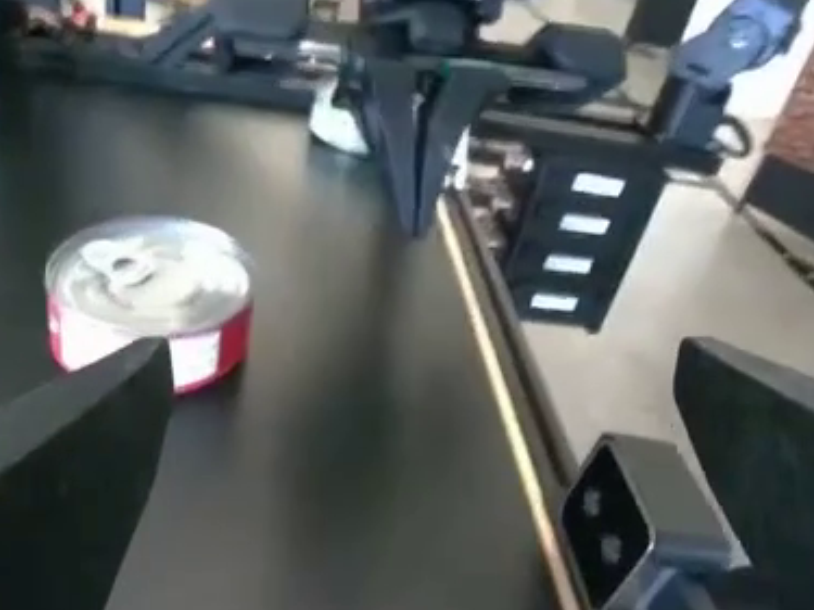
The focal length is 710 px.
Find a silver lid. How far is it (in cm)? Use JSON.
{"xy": [148, 272], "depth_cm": 28.1}
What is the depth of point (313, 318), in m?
0.342
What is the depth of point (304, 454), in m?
0.268
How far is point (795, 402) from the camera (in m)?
0.081
